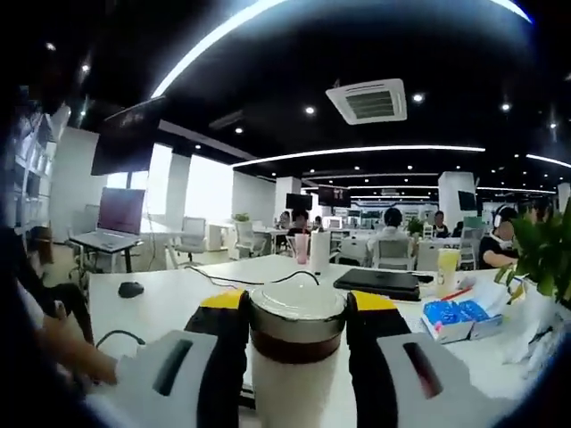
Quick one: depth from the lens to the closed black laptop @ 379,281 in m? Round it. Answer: 0.7 metres
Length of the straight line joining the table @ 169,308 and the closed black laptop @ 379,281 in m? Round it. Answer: 0.7 metres
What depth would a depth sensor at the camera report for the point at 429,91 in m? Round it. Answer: 1.7 metres
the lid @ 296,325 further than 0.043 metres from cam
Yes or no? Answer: yes
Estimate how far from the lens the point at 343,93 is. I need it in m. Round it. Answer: 2.0 metres
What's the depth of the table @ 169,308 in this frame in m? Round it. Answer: 0.4 metres
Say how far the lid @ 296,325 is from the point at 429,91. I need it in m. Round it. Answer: 3.0 metres
